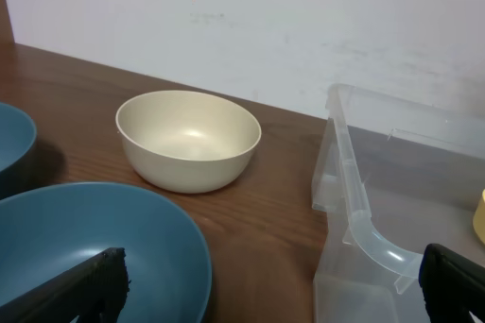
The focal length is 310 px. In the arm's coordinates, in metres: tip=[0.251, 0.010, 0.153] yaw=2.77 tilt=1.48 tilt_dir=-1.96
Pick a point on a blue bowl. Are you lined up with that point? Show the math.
Blue bowl: at (42, 229)
Spot straight below the gripper: below the image
Gap right in the image ≈ -0.150 m
Gap up in the image ≈ 0.110 m
Image right, in the arm's axes = (cos(yaw), sin(yaw)) = (cos(2.77), sin(2.77)) = (-0.932, 0.363)
Image up, in the arm's axes = (-sin(yaw), cos(yaw)) = (-0.363, -0.932)
Move = gap right · image right + gap up · image up = -0.150 · (-0.932, 0.363) + 0.110 · (-0.363, -0.932) = (0.100, -0.157) m
New position = tip + move = (0.251, 0.010) + (0.100, -0.157) = (0.351, -0.147) m
Length of the move = √(0.100² + (-0.157)²) = 0.186 m
Lined up (within 0.02 m)? 0.186 ≥ 0.02, so no
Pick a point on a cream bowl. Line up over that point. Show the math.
Cream bowl: at (191, 134)
Spot straight below the gripper: below the image
Gap right in the image ≈ -0.076 m
Gap up in the image ≈ 0.324 m
Image right, in the arm's axes = (cos(yaw), sin(yaw)) = (cos(2.77), sin(2.77)) = (-0.932, 0.363)
Image up, in the arm's axes = (-sin(yaw), cos(yaw)) = (-0.363, -0.932)
Move = gap right · image right + gap up · image up = -0.076 · (-0.932, 0.363) + 0.324 · (-0.363, -0.932) = (-0.047, -0.330) m
New position = tip + move = (0.251, 0.010) + (-0.047, -0.330) = (0.204, -0.320) m
Length of the move = √((-0.047)² + (-0.330)²) = 0.333 m
Already lined up (within 0.02 m)? 0.333 ≥ 0.02, so no
